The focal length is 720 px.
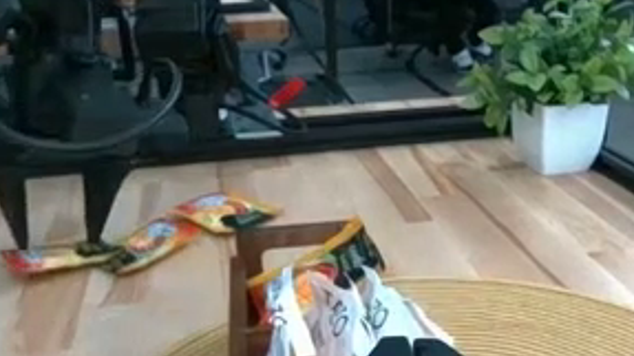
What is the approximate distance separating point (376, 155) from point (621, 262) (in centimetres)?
31.2

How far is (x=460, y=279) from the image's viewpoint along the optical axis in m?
0.475

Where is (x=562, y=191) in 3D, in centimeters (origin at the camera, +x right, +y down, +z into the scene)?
(21.9, 1.2, 63.0)

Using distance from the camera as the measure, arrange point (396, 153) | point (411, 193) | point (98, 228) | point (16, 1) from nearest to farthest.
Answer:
point (16, 1) → point (98, 228) → point (411, 193) → point (396, 153)

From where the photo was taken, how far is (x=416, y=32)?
145.94 inches

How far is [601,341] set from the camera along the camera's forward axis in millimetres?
392

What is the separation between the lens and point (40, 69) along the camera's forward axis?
465mm

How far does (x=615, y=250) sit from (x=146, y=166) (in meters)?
0.457

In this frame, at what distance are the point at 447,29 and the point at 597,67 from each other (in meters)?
3.187

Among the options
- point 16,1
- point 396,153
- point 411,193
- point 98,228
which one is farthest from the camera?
point 396,153

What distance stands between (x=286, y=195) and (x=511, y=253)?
21.9cm

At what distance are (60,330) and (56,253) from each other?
12.2 cm

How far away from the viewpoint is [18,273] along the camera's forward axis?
0.522 meters

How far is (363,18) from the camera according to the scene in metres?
3.691

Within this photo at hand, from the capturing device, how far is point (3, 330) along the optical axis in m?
0.444

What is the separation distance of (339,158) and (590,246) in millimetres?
300

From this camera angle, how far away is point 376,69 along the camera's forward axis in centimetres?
376.6

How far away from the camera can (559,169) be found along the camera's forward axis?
674mm

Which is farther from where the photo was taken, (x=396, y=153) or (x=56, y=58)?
(x=396, y=153)

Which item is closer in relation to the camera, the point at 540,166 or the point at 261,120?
the point at 540,166

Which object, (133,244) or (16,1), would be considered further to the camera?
(133,244)

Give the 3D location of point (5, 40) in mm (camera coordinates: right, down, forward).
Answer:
(-176, -77, 429)

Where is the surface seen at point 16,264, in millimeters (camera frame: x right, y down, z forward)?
(-218, 63, 529)
